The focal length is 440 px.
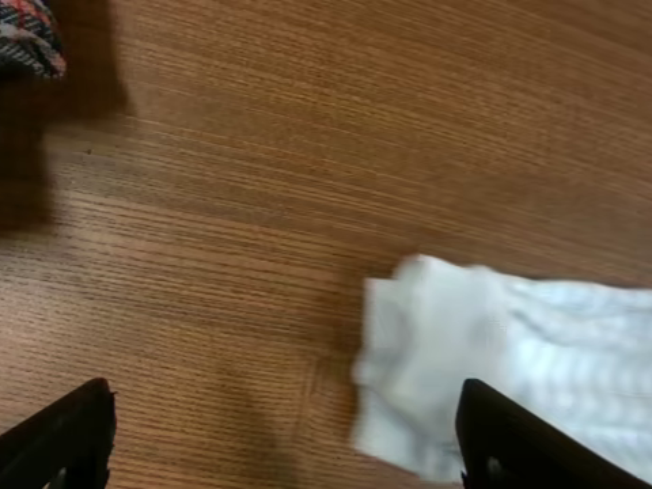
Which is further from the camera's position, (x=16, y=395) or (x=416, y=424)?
(x=416, y=424)

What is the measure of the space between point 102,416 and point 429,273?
14.1 centimetres

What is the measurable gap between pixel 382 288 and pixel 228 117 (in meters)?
0.096

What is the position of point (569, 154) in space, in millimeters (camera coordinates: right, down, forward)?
(118, -44, 222)

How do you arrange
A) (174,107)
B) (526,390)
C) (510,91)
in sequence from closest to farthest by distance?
(174,107) → (526,390) → (510,91)

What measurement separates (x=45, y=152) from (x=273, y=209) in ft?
0.296

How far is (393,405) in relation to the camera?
0.593 ft

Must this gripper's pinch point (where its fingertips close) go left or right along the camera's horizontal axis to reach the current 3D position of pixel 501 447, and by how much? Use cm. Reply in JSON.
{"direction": "right", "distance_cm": 3.9}

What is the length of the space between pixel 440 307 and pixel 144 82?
15.5 cm

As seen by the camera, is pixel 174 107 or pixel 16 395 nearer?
pixel 16 395

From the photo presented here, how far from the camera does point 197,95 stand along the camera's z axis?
178mm

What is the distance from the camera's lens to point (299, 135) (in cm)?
18.7

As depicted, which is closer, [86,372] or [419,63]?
[86,372]

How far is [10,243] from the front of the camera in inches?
5.96

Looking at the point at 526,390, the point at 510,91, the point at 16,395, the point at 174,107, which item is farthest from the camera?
the point at 510,91

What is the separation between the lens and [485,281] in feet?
0.652

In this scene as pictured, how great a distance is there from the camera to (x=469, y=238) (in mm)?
201

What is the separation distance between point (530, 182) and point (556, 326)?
0.219ft

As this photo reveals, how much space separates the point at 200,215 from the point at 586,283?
178mm

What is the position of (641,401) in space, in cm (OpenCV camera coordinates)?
(14.4, 7.2, 21.2)

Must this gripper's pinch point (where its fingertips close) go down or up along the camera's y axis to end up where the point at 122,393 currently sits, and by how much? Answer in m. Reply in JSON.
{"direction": "down", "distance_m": 0.020}

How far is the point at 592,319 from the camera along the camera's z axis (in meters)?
0.211

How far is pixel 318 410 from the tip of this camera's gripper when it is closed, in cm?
8.4

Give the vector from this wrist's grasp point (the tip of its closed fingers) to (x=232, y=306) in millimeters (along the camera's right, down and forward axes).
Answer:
(-28, -10, 75)

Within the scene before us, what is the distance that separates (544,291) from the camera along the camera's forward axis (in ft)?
0.673

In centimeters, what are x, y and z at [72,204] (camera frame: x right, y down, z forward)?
(-9.6, -1.5, 15.9)

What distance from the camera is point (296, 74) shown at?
0.627ft
